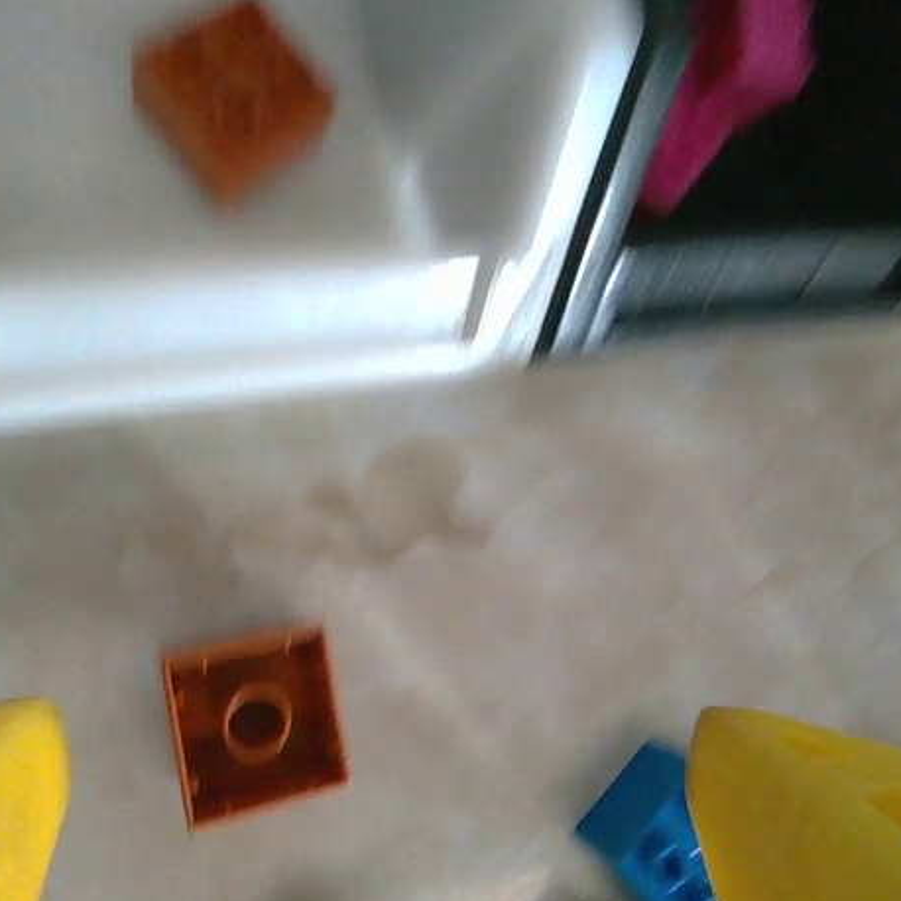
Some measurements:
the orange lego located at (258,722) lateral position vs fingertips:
Left 2.3cm
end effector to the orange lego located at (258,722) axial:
4.2cm
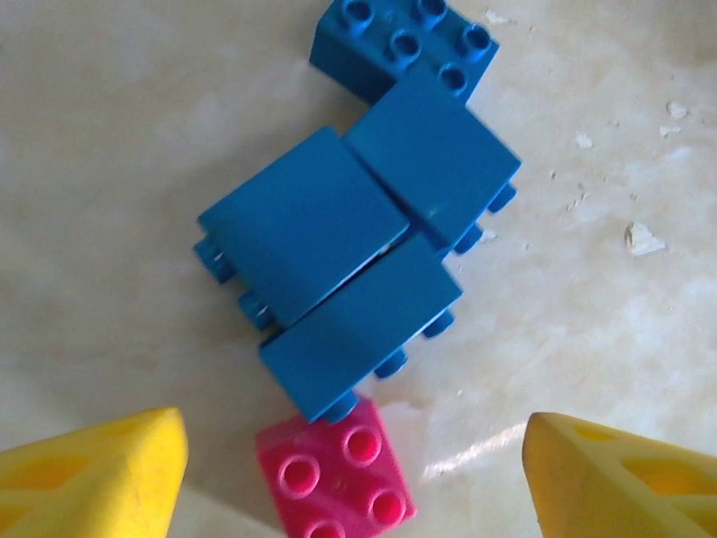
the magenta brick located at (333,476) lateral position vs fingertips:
Left 0.5cm
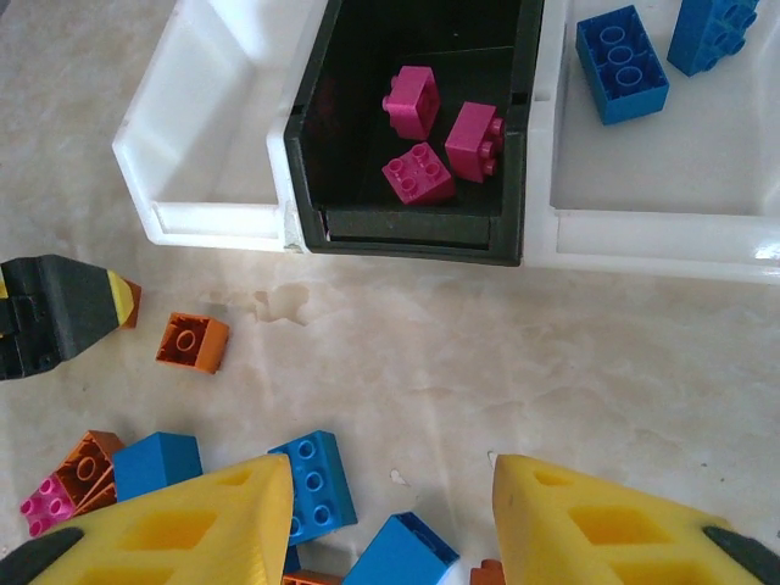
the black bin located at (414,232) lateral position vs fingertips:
Right 1.3cm
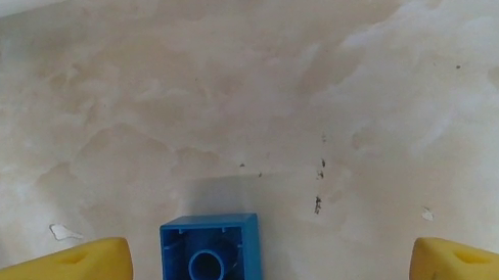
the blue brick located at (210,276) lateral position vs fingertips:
Left 2.2cm
